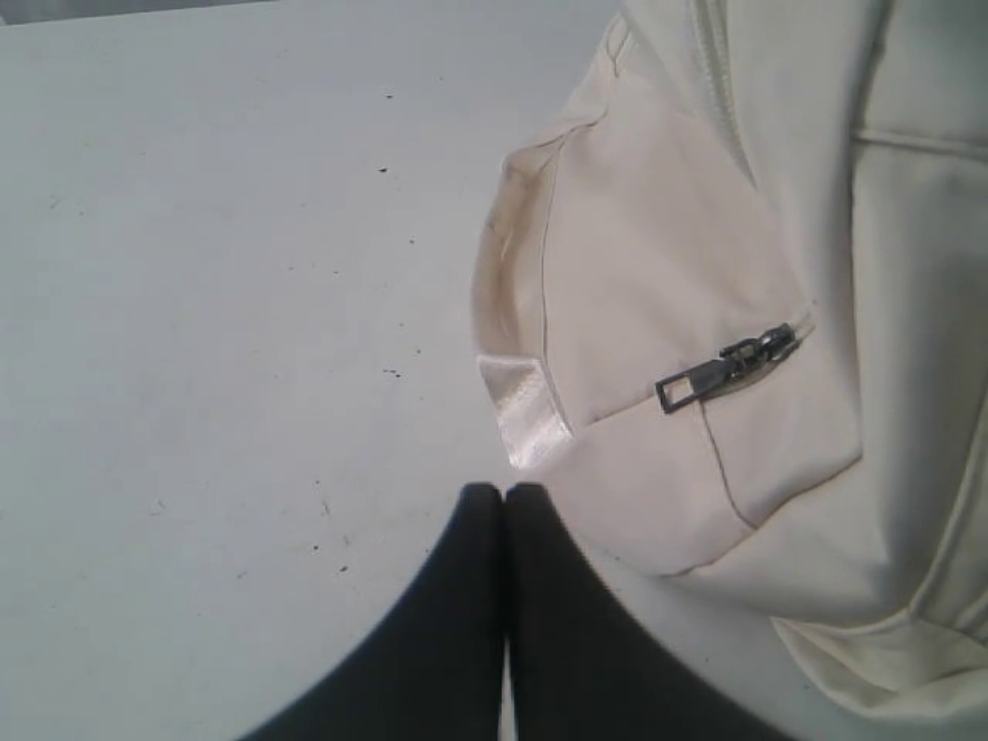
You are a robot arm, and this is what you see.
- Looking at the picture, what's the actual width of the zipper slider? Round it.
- 0.01 m
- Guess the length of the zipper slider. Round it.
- 0.04 m
